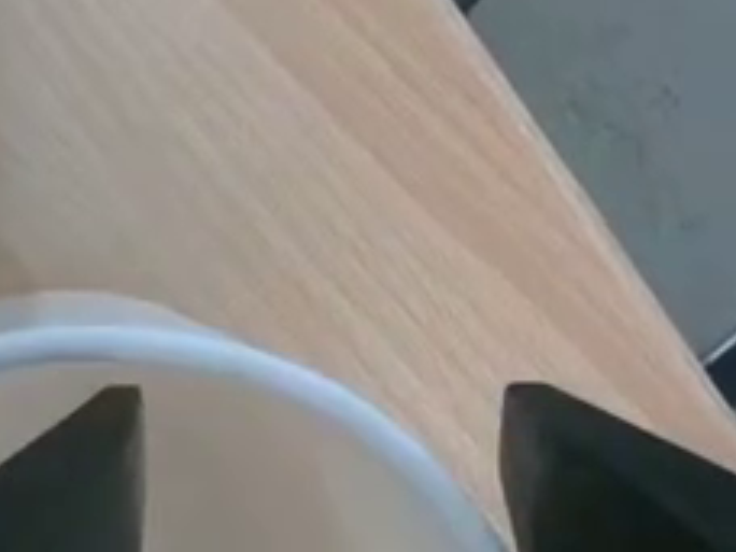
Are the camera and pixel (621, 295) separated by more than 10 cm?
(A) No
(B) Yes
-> B
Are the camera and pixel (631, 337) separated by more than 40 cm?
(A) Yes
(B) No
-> B
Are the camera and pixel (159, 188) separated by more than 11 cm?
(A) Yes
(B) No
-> A
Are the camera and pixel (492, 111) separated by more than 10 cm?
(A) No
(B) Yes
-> B
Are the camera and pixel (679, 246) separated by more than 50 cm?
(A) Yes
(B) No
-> A
